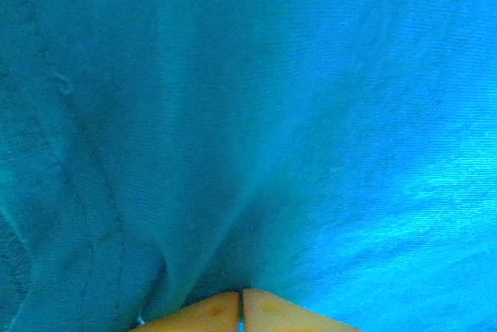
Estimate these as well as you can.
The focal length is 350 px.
**Question:** Is the fabric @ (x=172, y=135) leftwards compared to the claw?
**Answer:** yes

**Question:** Which vertical way does the arm shift, in its camera's picture, to aim straight at the fabric? Tell me briefly.
**Answer:** Up.

**Question:** What depth would a depth sensor at the camera report for the fabric? Round it. Answer in a sentence.
**Answer:** It's 7 centimeters away.

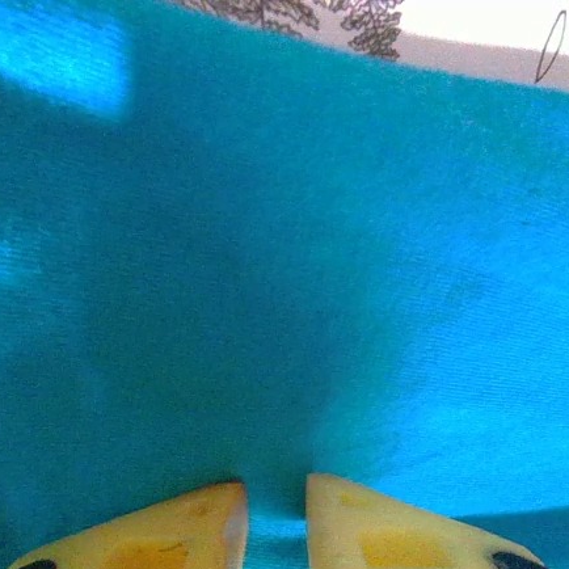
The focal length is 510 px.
**Question:** Is the cloth @ (x=167, y=249) leftwards compared to the claw?
**Answer:** yes

**Question:** Which vertical way does the arm shift, in its camera's picture, to aim straight at the cloth @ (x=167, y=249)? Tell me briefly.
**Answer:** Up.

**Question:** What depth would a depth sensor at the camera report for the cloth @ (x=167, y=249)? Round it. Answer in a sentence.
**Answer:** It's 7 centimeters away.

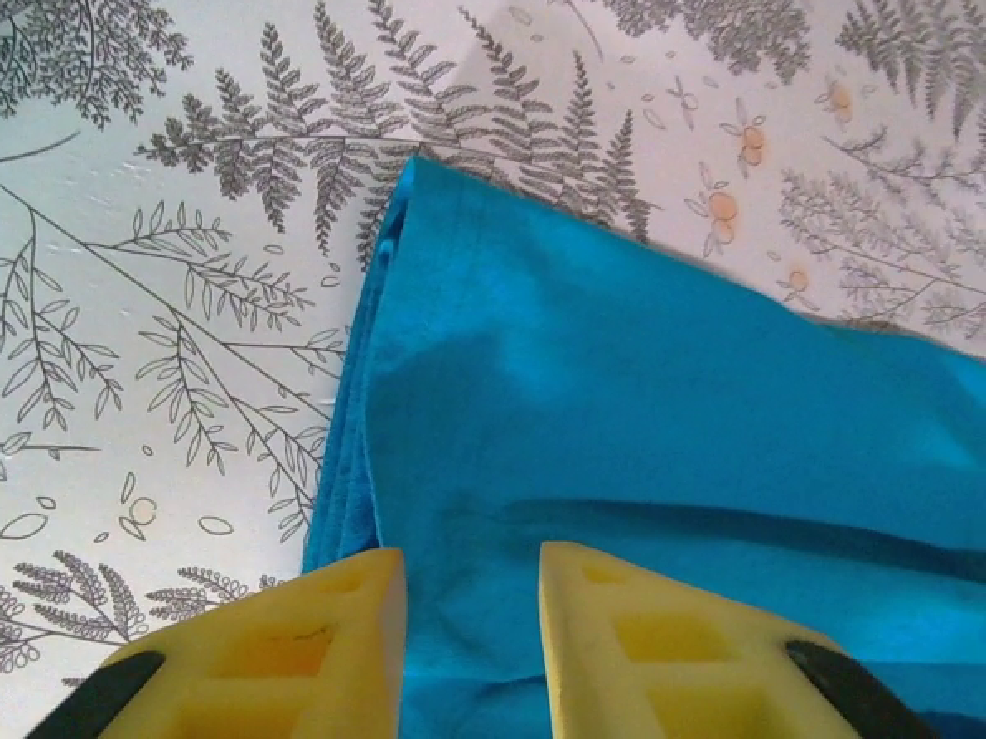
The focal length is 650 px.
**Question:** Is the cloth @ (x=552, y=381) leftwards compared to the claw?
**Answer:** no

**Question:** What depth would a depth sensor at the camera report for the cloth? Round it. Answer in a sentence.
**Answer:** It's 19 centimeters away.

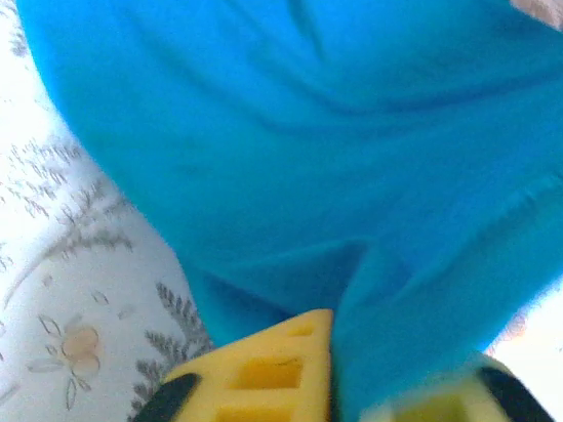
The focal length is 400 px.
**Question:** Is the fabric @ (x=302, y=206) leftwards compared to the claw?
**Answer:** yes

**Question:** What depth would a depth sensor at the camera report for the fabric @ (x=302, y=206)? Round it. Answer in a sentence.
**Answer:** It's 21 centimeters away.

